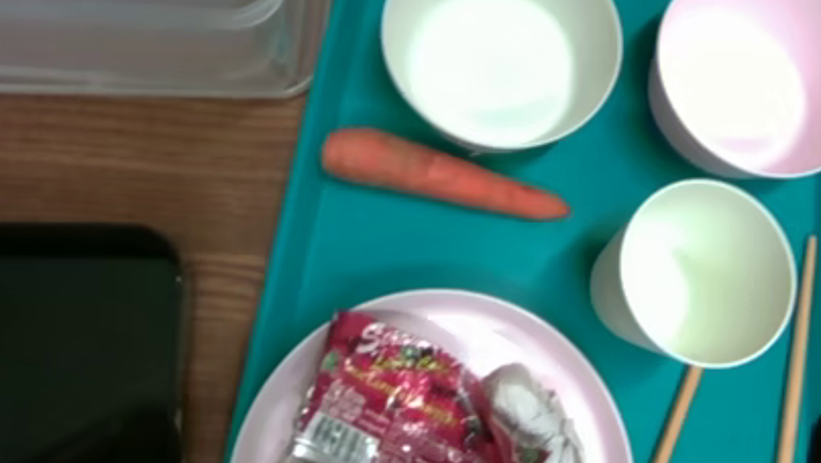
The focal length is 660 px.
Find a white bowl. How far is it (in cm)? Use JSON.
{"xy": [500, 33], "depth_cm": 36.7}
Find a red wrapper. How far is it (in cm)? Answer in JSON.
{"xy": [400, 429], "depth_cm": 30.1}
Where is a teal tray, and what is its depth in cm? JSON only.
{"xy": [367, 241], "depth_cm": 34.2}
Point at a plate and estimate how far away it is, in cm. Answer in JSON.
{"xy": [485, 331], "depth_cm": 32.6}
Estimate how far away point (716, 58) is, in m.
0.389
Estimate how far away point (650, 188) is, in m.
0.367
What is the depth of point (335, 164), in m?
0.325
